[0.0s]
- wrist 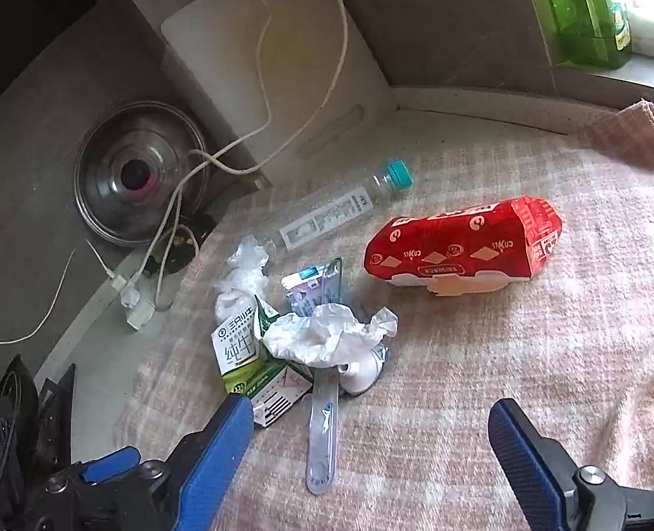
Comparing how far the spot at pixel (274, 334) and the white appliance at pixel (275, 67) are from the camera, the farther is the white appliance at pixel (275, 67).
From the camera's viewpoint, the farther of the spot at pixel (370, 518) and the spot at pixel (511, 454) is the spot at pixel (370, 518).
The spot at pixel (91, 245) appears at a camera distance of sixty-eight centimetres.
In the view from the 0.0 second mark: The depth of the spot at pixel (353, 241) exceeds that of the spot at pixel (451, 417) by twenty centimetres.
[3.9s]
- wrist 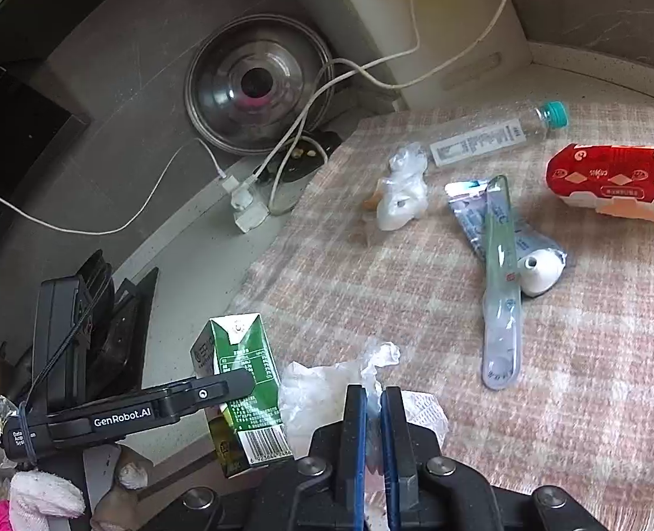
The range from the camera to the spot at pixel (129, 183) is seventy-two centimetres.
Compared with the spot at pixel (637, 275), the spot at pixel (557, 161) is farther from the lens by six centimetres.
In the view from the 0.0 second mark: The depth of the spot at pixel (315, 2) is forty-eight centimetres.
